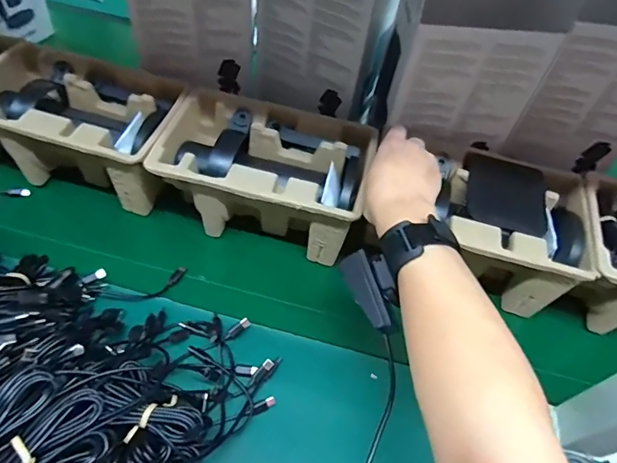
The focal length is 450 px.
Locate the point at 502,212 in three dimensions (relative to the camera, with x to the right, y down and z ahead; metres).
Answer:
(0.195, -0.019, 0.457)

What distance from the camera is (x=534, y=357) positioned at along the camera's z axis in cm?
54.9

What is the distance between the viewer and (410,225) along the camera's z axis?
34.5 cm

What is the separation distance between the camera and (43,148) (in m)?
0.515

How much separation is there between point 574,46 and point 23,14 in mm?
766

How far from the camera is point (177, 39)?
56.3 cm

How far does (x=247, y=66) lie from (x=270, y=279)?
29.1cm

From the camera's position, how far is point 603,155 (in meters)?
0.581

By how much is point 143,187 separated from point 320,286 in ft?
0.816

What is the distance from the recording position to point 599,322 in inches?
19.56

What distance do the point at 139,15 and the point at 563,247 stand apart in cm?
54.7

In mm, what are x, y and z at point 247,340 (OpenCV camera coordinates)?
(-62, 110, 448)

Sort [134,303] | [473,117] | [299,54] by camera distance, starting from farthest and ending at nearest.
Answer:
1. [299,54]
2. [473,117]
3. [134,303]

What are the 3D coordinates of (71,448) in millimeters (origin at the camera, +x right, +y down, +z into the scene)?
(-151, 138, 278)

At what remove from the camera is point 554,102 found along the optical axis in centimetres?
54.1

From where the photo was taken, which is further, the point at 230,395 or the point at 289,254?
the point at 289,254

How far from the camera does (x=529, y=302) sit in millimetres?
484

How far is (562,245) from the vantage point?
465mm

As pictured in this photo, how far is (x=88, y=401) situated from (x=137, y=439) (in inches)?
1.92

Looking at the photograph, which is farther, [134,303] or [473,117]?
[473,117]

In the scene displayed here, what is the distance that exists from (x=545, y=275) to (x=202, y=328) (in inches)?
13.72

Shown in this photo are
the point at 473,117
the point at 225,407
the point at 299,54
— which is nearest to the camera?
the point at 225,407

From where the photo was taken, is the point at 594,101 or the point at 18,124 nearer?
the point at 18,124
